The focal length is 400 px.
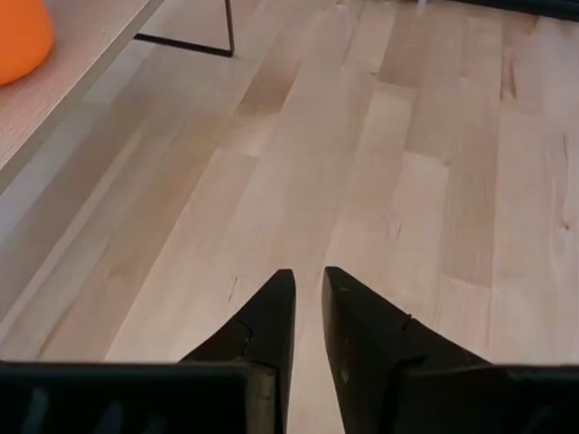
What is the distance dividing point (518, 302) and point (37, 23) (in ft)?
1.326

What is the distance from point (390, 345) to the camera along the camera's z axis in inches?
2.55

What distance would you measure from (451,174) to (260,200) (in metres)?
0.194

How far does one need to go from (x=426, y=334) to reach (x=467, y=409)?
0.028m

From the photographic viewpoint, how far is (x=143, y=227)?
14.02 inches

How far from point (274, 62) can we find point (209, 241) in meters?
0.257

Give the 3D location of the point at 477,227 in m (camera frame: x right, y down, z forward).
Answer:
(0.173, 0.010, 0.371)

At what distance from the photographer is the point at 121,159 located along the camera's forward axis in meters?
0.398

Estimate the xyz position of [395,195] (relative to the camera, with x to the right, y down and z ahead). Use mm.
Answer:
(102, -21, 387)

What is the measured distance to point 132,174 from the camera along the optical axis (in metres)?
0.387

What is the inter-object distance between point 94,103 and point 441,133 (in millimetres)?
388

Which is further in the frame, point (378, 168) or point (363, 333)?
point (378, 168)

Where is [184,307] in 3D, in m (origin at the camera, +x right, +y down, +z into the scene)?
(-0.086, 0.074, 0.318)

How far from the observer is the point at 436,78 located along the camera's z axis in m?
0.480

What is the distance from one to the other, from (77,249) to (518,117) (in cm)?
47.8

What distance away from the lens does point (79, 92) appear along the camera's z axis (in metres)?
0.247

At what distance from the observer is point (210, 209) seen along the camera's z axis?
37.0 cm

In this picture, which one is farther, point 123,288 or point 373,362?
point 123,288

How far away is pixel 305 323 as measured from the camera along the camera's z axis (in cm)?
31.7

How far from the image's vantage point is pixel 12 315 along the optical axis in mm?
307

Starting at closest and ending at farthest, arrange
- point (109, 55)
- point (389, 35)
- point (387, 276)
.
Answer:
point (109, 55), point (387, 276), point (389, 35)

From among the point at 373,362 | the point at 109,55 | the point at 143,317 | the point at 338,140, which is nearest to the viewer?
the point at 373,362

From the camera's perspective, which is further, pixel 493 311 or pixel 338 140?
pixel 338 140
